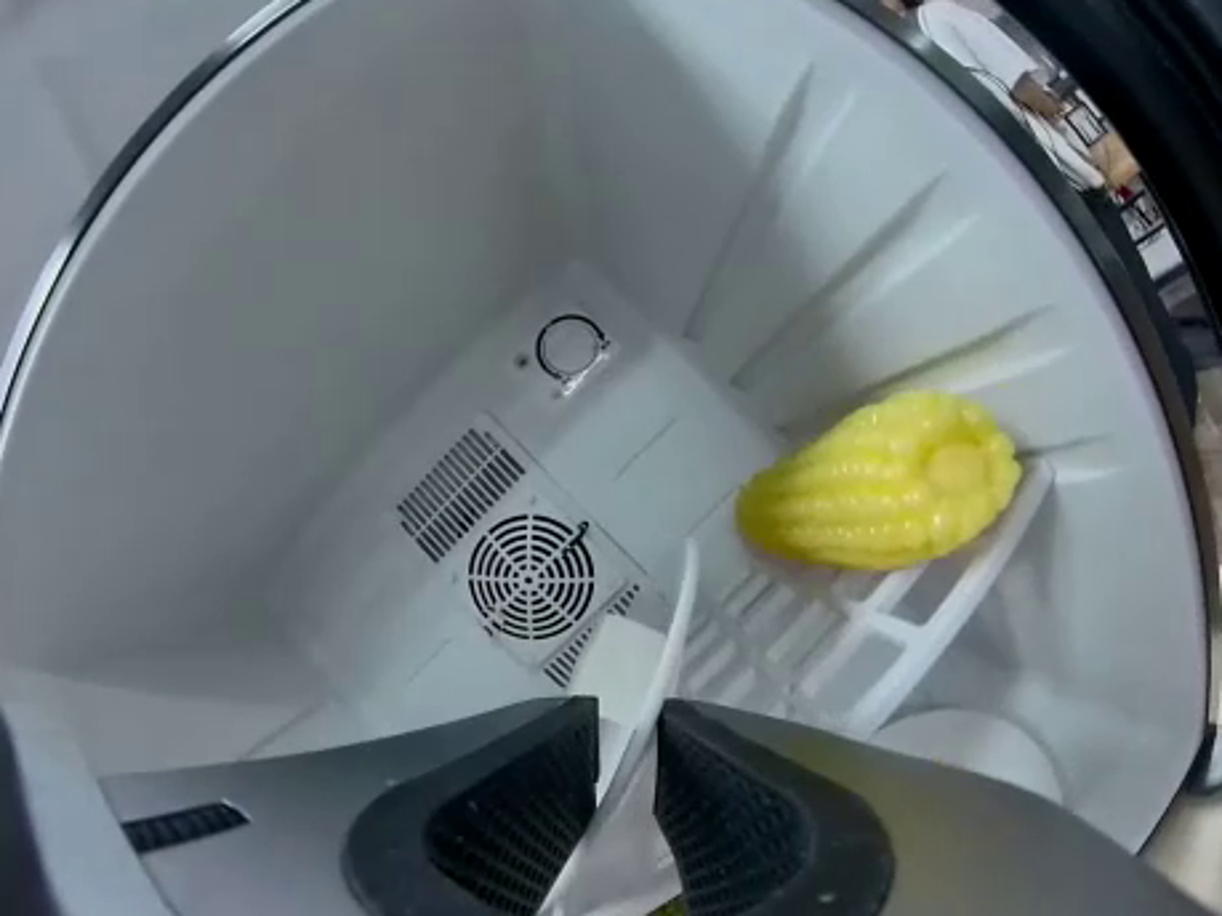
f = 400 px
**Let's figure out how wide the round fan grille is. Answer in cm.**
8.3 cm

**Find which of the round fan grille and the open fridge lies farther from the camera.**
The round fan grille

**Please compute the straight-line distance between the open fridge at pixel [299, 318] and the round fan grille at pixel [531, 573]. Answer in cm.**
18.3 cm

